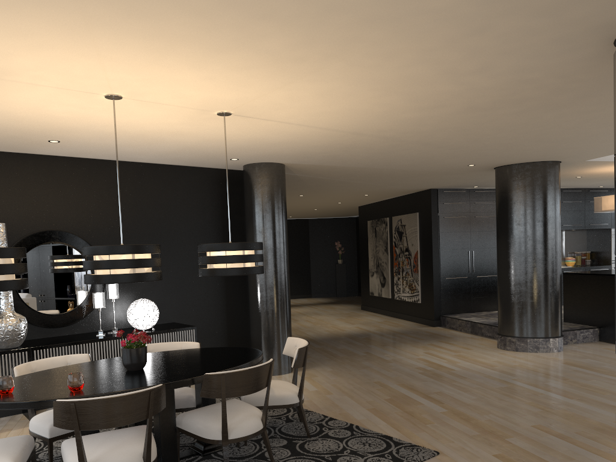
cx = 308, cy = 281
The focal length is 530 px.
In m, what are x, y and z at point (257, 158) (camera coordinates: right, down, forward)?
(-0.62, -1.49, 6.43)

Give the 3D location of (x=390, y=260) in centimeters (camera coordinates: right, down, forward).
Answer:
(191, -49, 1233)

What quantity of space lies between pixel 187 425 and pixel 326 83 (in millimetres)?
2590

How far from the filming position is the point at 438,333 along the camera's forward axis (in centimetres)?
974

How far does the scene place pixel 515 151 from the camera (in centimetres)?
662

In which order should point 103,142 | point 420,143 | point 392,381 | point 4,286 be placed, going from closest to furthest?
point 4,286 → point 103,142 → point 420,143 → point 392,381

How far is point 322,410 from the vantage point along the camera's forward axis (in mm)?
5290

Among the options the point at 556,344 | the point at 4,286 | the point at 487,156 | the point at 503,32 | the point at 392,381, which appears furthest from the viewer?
the point at 556,344

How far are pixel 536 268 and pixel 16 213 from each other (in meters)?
6.68

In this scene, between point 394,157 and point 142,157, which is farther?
point 394,157

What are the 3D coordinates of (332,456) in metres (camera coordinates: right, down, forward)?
(0.19, 1.33, 4.05)

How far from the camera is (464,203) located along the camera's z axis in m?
10.6

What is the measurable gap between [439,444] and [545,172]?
492 centimetres

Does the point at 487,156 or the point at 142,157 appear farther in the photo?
the point at 487,156

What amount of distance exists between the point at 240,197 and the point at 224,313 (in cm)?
160

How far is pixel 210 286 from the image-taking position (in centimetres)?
699

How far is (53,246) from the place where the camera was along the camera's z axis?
576 cm

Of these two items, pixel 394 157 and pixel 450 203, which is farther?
pixel 450 203

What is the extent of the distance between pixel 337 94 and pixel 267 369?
208 cm

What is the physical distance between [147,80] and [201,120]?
1072mm

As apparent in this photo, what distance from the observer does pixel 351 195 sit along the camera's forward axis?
1122cm

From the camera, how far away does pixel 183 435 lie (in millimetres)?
4655

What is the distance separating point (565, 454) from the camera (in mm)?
3960
